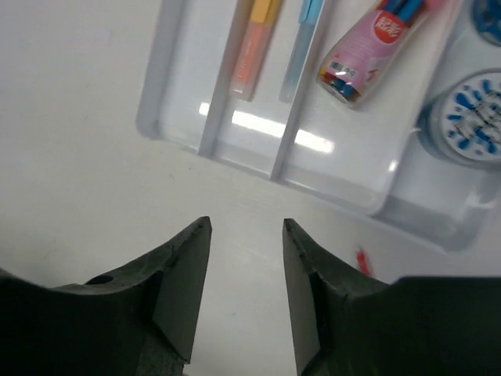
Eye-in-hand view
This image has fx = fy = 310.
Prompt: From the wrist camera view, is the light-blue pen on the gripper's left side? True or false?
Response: false

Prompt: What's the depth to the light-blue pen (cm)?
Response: 29.9 cm

